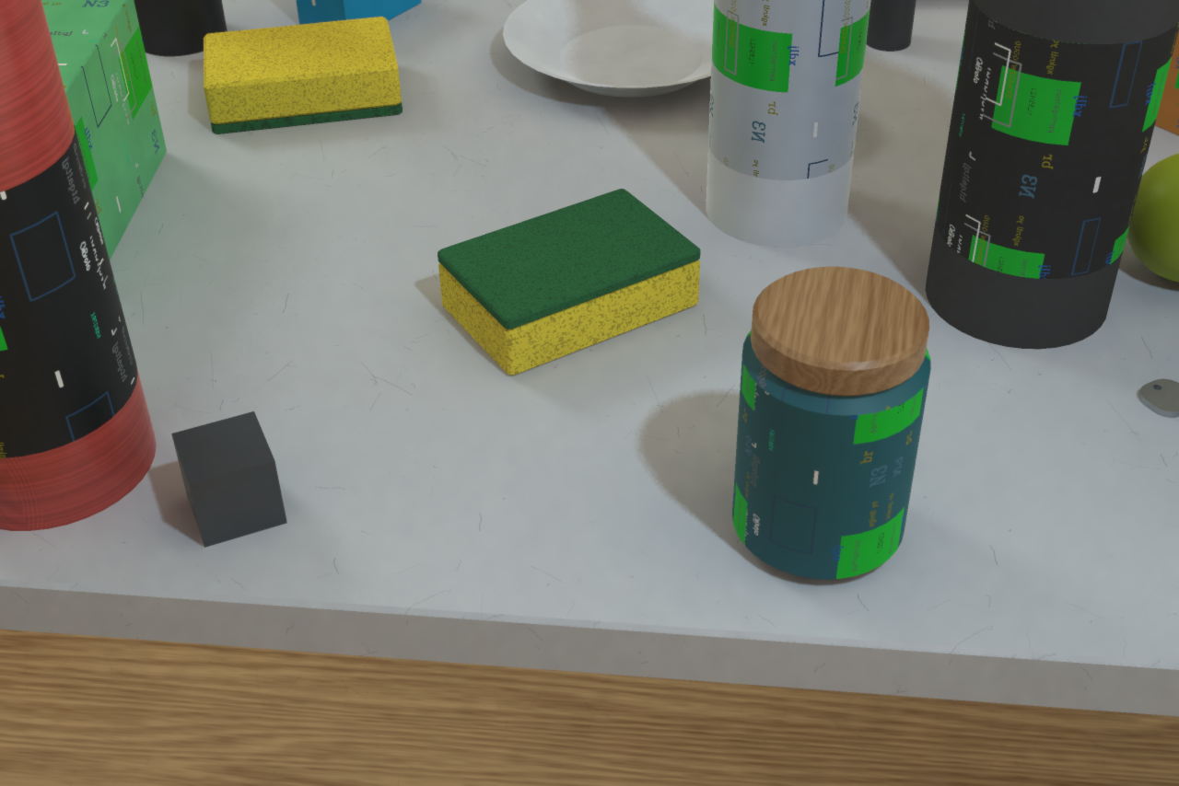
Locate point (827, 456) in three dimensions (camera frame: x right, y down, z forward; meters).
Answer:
(0.086, 0.023, 0.534)

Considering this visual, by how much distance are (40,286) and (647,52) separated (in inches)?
19.40

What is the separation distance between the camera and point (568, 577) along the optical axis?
584mm

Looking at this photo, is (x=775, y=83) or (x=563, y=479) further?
(x=775, y=83)

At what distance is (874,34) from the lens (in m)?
0.94

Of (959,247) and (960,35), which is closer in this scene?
(959,247)

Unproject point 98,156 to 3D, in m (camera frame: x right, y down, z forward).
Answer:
(-0.249, -0.120, 0.748)

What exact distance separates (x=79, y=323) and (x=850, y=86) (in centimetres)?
38.1

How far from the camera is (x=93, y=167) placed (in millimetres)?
742

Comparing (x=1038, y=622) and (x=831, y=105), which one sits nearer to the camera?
(x=1038, y=622)

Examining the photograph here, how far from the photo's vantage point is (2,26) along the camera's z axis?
1.629 feet

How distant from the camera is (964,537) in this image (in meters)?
0.60

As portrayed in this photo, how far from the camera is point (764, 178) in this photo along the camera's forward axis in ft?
2.44

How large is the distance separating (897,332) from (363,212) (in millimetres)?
369

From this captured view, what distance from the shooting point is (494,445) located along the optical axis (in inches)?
25.50

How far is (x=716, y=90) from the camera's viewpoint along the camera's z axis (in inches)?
29.17

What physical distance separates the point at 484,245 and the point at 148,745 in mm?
1132
